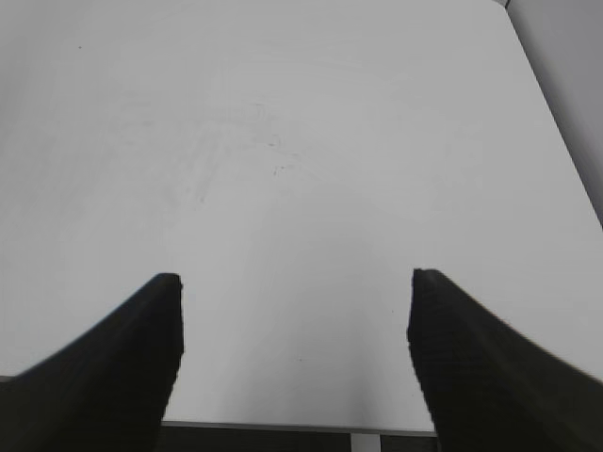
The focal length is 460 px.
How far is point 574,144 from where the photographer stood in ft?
1.791

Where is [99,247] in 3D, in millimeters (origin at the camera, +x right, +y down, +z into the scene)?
(-175, 33, 399)

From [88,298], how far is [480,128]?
1.428 feet

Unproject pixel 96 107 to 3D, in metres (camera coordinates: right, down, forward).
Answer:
(-0.222, -0.108, 0.499)

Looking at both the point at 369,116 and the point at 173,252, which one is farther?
the point at 369,116

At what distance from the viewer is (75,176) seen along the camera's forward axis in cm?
44.2

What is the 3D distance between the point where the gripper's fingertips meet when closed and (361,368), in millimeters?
258

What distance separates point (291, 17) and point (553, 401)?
63.6 centimetres

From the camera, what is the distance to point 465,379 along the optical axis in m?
0.089

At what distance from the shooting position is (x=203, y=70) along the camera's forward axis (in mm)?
550

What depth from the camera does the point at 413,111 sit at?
1.761ft

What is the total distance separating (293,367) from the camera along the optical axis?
352 mm

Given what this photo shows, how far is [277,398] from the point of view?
338 mm

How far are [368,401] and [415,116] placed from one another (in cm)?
32.3

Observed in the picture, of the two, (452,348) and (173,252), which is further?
(173,252)

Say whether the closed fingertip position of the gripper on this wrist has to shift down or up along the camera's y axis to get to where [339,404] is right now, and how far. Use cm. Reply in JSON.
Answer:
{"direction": "down", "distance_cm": 11.7}

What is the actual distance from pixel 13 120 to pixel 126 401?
49.3 centimetres

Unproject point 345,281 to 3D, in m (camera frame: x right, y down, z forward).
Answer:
(0.036, 0.062, 0.399)

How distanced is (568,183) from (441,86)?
18.3cm

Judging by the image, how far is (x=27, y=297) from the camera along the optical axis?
0.368 metres

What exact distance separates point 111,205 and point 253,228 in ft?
0.433

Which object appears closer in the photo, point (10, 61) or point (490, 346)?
point (490, 346)

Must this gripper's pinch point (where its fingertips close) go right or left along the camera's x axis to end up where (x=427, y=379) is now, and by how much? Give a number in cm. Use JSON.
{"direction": "right", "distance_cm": 3.0}

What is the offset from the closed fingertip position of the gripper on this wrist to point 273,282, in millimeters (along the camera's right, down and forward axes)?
(-24, 38, 271)

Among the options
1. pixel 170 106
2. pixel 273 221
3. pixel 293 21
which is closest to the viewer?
pixel 273 221

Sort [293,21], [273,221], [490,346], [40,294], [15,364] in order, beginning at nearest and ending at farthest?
[490,346], [15,364], [40,294], [273,221], [293,21]

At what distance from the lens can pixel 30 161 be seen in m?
0.449
